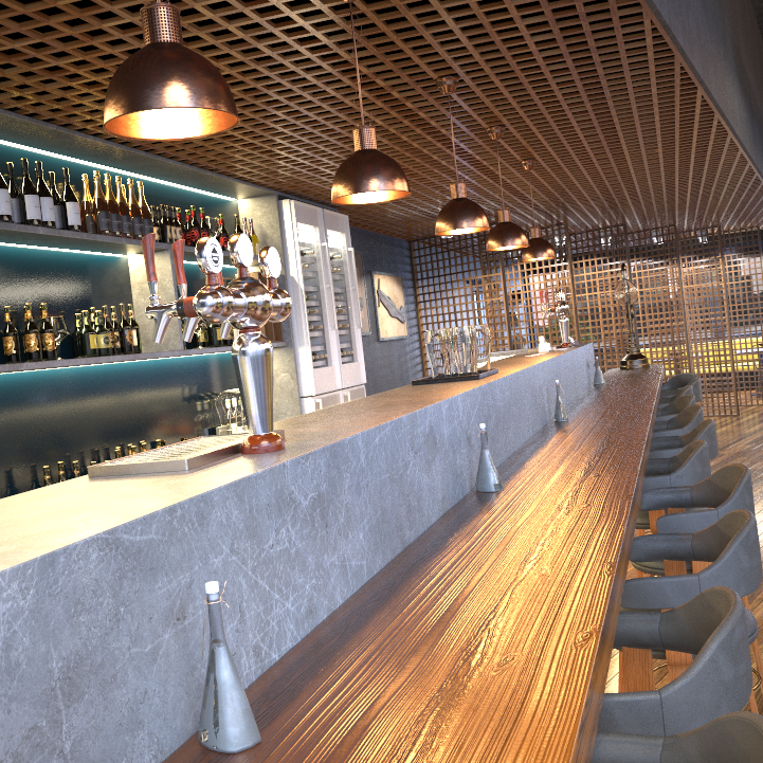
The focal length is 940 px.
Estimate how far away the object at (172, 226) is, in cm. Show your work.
Opposite edges: (167, 205), (171, 244)
Real size ≈ 21.8 cm
Size in the image = √((171 - 167)² + (244 - 205)²) = 39 px
Distance = focal length · real size / size in the image = 940 · 21.8 / 39 = 525.4 cm
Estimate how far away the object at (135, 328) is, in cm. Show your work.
Opposite edges: (131, 303), (135, 353)
Real size ≈ 25.2 cm
Size in the image = √((135 - 131)² + (353 - 303)²) = 50 px
Distance = focal length · real size / size in the image = 940 · 25.2 / 50 = 473.8 cm
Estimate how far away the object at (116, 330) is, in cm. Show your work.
Opposite edges: (114, 306), (117, 354)
Real size ≈ 25.0 cm
Size in the image = √((117 - 114)² + (354 - 306)²) = 48 px
Distance = focal length · real size / size in the image = 940 · 25.0 / 48 = 489.6 cm
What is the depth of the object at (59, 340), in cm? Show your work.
Opposite edges: (57, 316), (65, 358)
Real size ≈ 20.2 cm
Size in the image = √((65 - 57)² + (358 - 316)²) = 43 px
Distance = focal length · real size / size in the image = 940 · 20.2 / 43 = 441.6 cm
